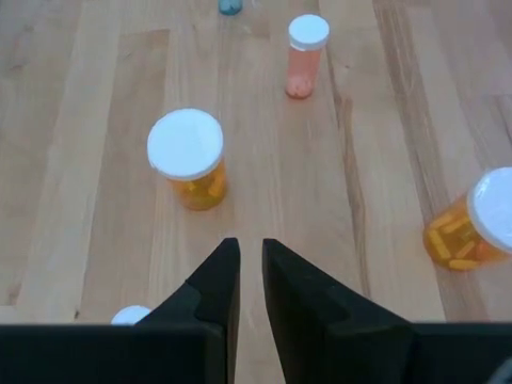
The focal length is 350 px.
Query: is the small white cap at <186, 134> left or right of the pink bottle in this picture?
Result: left
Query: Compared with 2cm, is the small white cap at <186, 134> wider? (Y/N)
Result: Y
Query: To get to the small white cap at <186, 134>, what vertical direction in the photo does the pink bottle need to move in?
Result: down
